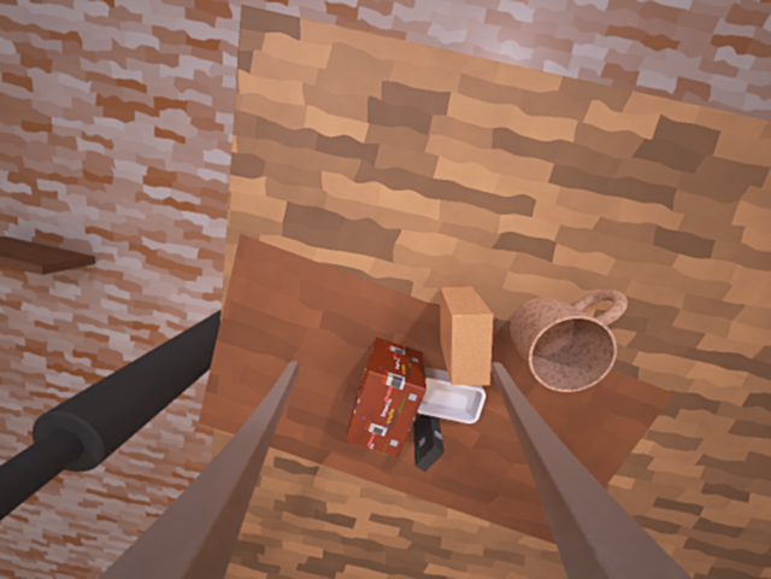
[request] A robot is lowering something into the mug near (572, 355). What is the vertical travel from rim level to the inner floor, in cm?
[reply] 6
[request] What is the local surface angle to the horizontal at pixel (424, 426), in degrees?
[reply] 90
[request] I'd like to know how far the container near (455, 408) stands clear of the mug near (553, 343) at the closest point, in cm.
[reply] 5
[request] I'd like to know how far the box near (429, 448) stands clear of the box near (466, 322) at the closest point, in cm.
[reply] 8
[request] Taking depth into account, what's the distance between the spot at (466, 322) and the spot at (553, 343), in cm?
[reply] 14
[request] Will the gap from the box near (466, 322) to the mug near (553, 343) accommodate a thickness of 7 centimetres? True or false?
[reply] false
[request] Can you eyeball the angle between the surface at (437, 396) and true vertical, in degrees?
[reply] 89
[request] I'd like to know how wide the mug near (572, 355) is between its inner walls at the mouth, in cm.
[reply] 7
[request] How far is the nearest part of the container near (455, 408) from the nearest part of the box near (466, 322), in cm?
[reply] 3
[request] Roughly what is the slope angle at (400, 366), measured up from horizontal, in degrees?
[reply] 90
